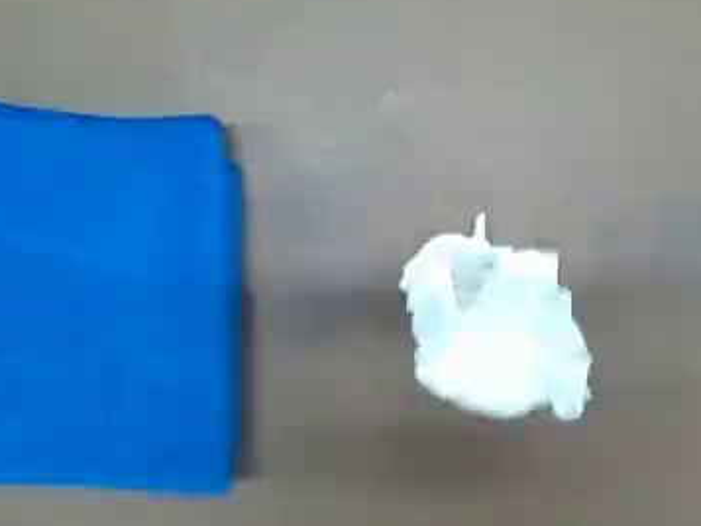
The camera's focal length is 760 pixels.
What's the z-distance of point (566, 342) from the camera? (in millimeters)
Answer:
357
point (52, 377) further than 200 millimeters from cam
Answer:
yes
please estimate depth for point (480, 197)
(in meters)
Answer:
0.385
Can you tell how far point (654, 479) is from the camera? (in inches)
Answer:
15.3
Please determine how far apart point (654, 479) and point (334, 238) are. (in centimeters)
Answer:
21.6
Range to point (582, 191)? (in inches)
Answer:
15.0
